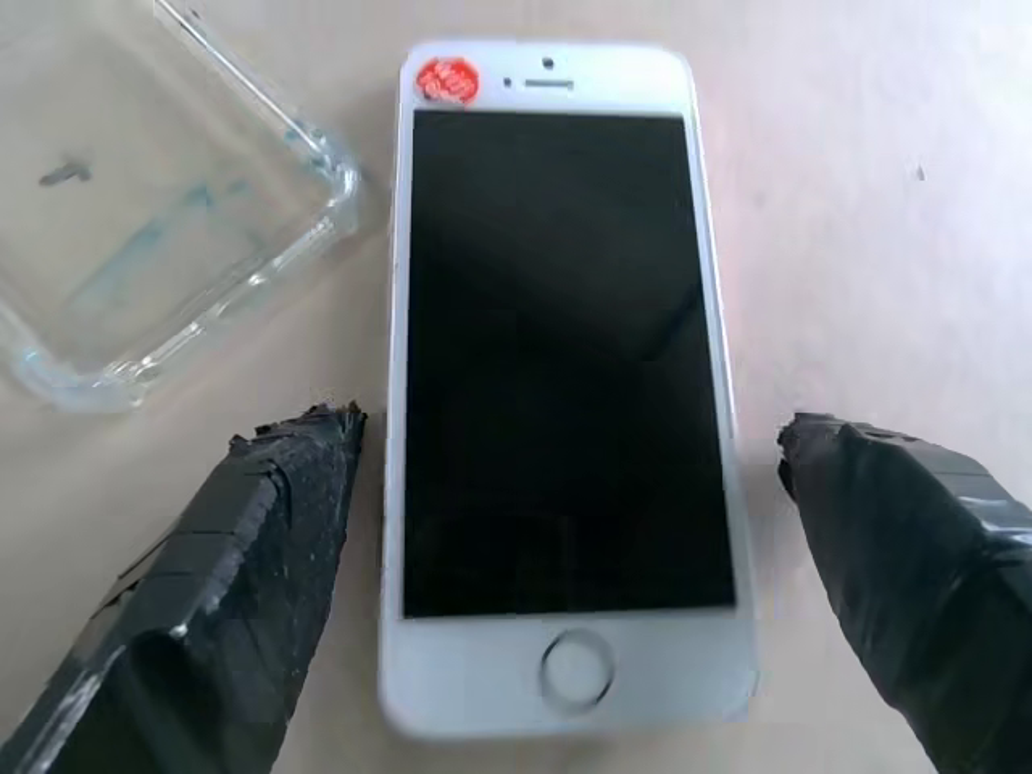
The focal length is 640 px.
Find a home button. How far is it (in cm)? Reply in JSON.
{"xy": [578, 665], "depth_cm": 8.5}
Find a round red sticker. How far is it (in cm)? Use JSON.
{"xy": [449, 79], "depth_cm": 11.1}
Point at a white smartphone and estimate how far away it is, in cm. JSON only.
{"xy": [568, 587], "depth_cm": 8.8}
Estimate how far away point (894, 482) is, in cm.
7.2
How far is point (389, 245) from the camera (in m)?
0.113
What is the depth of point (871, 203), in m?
0.122
